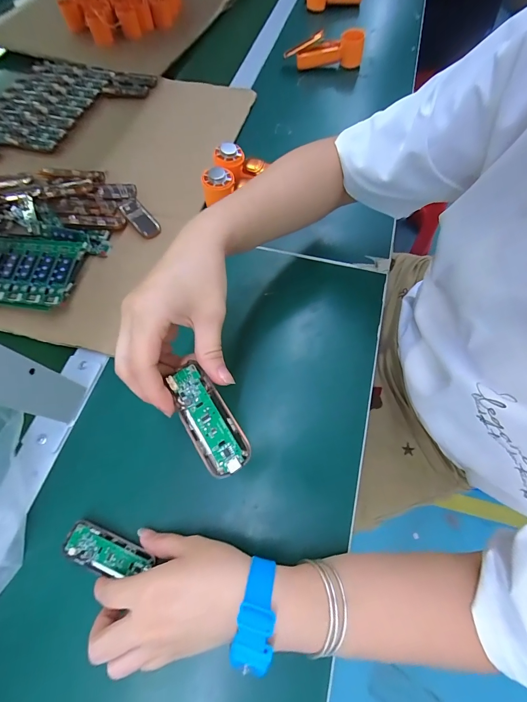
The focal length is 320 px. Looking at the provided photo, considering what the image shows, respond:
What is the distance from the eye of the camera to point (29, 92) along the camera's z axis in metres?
0.56

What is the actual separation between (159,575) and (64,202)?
484 millimetres

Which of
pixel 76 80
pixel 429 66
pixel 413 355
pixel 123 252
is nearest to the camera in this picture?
pixel 413 355

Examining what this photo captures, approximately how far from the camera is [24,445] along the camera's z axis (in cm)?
33.8

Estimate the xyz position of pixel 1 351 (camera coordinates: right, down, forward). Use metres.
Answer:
(-0.200, -0.002, 0.252)

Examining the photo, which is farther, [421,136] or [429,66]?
[429,66]

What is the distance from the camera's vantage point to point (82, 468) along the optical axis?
337mm

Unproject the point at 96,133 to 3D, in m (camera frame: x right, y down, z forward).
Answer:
(-0.290, -0.383, 0.543)

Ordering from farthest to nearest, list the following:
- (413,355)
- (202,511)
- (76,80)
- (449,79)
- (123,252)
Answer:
(76,80) > (123,252) > (413,355) > (202,511) > (449,79)

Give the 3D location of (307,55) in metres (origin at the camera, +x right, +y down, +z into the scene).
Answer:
(0.085, -0.571, 0.571)

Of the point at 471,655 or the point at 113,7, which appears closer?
the point at 471,655

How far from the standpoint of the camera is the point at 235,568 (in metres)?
0.25

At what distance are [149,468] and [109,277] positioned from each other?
0.24 metres

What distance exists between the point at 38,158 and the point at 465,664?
79.8 cm

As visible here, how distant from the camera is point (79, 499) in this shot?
32.5cm

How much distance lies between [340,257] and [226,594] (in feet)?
1.22

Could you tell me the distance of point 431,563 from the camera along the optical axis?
0.896ft

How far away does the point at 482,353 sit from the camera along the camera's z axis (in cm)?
26.0

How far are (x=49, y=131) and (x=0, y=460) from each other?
52.3 centimetres

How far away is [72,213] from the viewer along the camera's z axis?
1.465ft

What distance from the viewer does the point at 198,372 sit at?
9.31 inches

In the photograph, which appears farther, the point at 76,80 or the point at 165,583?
the point at 76,80

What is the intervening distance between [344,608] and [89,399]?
1.006 feet
